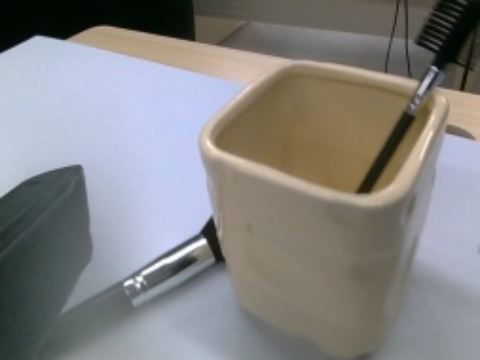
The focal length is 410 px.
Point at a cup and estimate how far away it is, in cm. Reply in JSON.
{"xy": [319, 241], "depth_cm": 14.2}
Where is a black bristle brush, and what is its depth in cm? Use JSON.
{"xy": [465, 19], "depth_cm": 15.5}
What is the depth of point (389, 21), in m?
1.38
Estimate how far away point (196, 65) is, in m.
0.50
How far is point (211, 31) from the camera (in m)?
1.96
